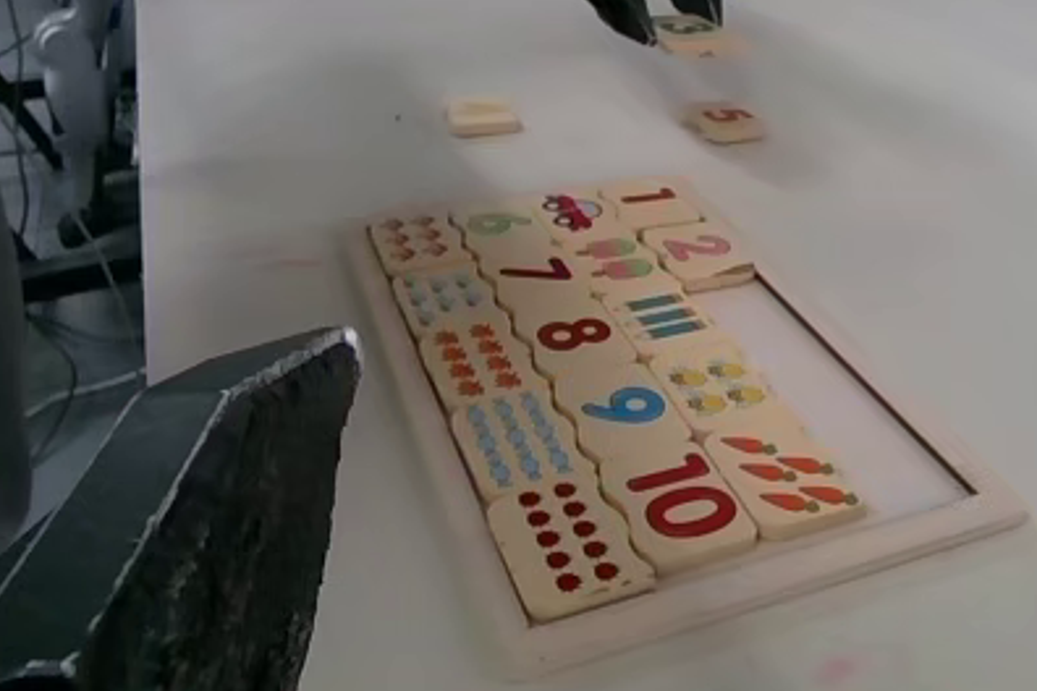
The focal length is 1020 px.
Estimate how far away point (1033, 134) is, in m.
0.443
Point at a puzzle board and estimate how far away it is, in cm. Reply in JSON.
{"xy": [658, 446], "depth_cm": 25.5}
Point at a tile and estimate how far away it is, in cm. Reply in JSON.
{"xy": [559, 537], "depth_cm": 22.8}
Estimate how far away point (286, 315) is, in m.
0.311
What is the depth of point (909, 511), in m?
0.242
